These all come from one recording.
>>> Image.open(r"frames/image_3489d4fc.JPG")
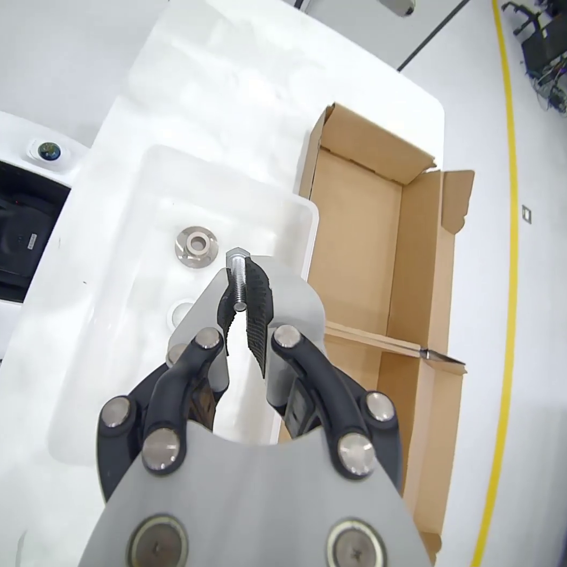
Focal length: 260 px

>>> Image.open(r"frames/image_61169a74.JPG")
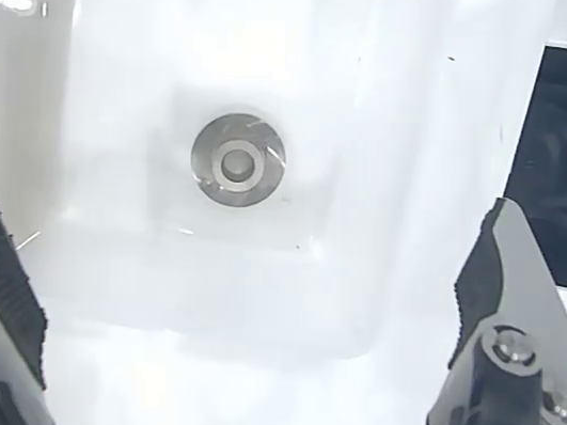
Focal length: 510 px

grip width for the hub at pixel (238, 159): 55 millimetres
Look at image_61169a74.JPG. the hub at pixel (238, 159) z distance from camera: 293 millimetres
